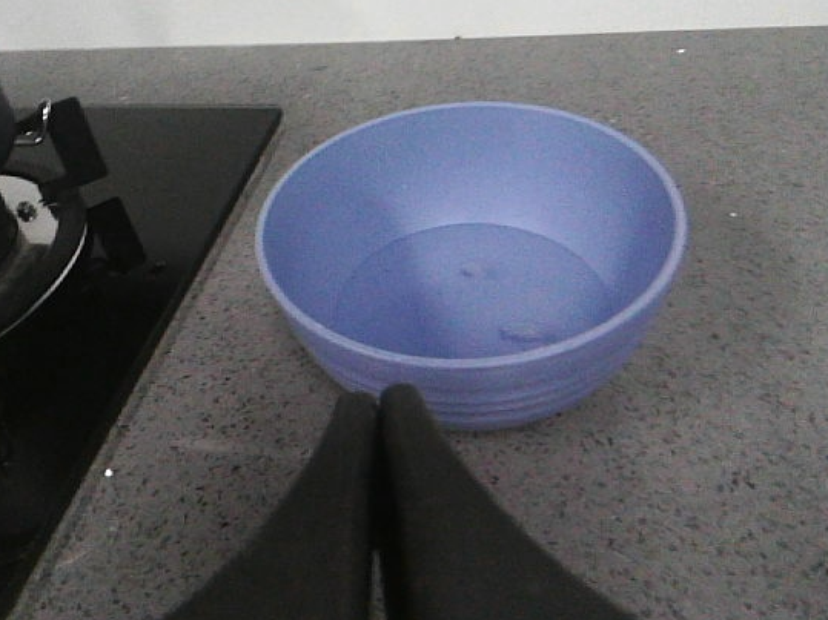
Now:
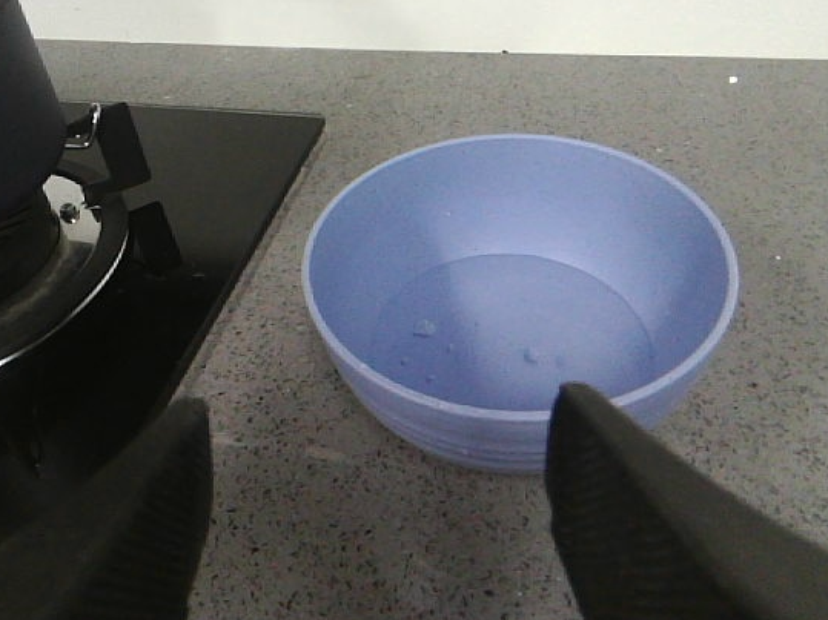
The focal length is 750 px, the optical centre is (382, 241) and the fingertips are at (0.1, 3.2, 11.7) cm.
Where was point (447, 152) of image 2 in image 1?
[397, 124]
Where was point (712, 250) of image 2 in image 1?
[659, 202]
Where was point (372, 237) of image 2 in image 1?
[328, 211]
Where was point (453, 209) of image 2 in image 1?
[410, 181]
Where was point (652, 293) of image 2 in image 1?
[606, 250]
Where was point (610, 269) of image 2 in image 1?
[566, 231]
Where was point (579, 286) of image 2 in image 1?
[538, 249]
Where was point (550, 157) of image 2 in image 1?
[499, 123]
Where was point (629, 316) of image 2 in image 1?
[586, 274]
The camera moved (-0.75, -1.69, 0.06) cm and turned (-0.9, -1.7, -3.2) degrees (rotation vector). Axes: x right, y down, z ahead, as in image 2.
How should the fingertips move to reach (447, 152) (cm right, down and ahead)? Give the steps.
Match in image 1: (397, 124)
Lens distortion: small
Without the rotation = (397, 124) rotated by (0.9, 1.7, 3.2) degrees = (426, 113)
Parallax in y = 113 - 152 = -39 px
Pixels from centre = 113 - 241 = -128 px
Depth = (focal length × move down - pixels from centre × move ahead) / parallax = (750 × (-1.69) - (-128) × 0.06) / (-39) = (-1267.5 - (-7.68)) / (-39) = -1259.82 / (-39) = 32.3 cm
Right of the camera = (x - centre x) × depth / focal length = (447 - 382) × 32.3 / 750 = 2.8 cm
Down from the camera = (y - centre y) × depth / focal length = (152 - 241) × 32.3 / 750 = -3.8 cm
From the fingertips = (right, down, depth) - fingertips = (2.8, -3.8, 32.3) - (0.1, 3.2, 11.7) = (2.7, -7.0, 20.6) cm
Between the fingers? no
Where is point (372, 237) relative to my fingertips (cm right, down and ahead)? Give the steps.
Match in image 1: (328, 211)
Lens distortion: small
Without the rotation = (328, 211) rotated by (0.9, 1.7, 3.2) degrees = (352, 197)
Parallax in y = 197 - 237 = -40 px
Pixels from centre = 197 - 241 = -44 px
Depth = (focal length × move down - pixels from centre × move ahead) / parallax = (750 × (-1.69) - (-44) × 0.06) / (-40) = (-1267.5 - (-2.64)) / (-40) = -1264.86 / (-40) = 31.6 cm
Right of the camera = (x - centre x) × depth / focal length = (372 - 382) × 31.6 / 750 = -0.4 cm
Down from the camera = (y - centre y) × depth / focal length = (237 - 241) × 31.6 / 750 = -0.2 cm
From the fingertips = (right, down, depth) - fingertips = (-0.4, -0.2, 31.6) - (0.1, 3.2, 11.7) = (-0.5, -3.4, 19.9) cm
Between the fingers? no
